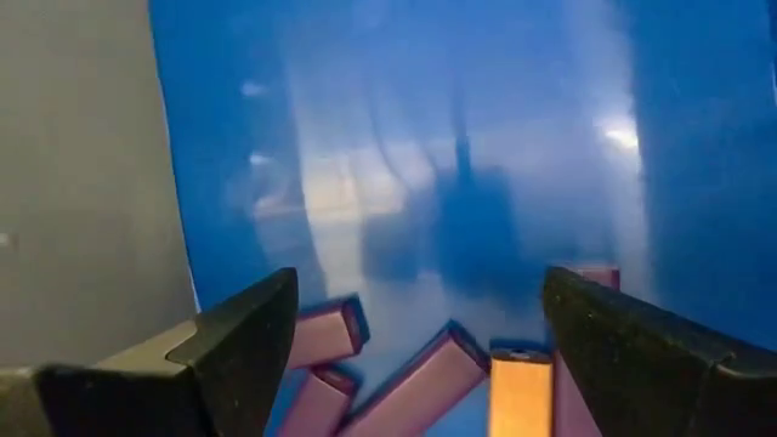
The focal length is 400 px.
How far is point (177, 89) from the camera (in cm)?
19.5
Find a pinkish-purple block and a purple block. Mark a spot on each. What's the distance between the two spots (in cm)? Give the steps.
Pinkish-purple block: at (330, 331), depth ~ 17.8 cm
Purple block: at (446, 370), depth ~ 17.1 cm
Difference across the image ~ 5.3 cm
Depth difference = 17.8 - 17.1 = 0.7 cm
Total distance = sqrt(difference across the image**2 + depth difference**2) = sqrt(5.3**2 + 0.7**2) = 5.3 cm
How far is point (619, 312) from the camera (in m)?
0.077
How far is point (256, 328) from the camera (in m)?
0.078
